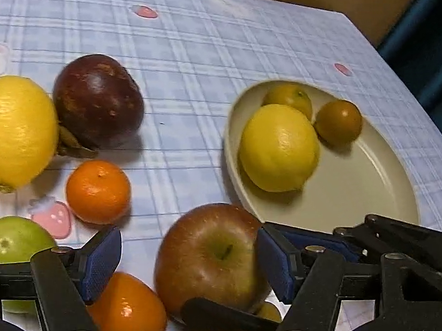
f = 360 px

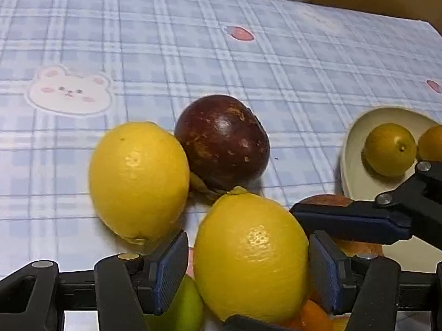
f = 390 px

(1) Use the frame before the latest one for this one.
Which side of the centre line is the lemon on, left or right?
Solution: Left.
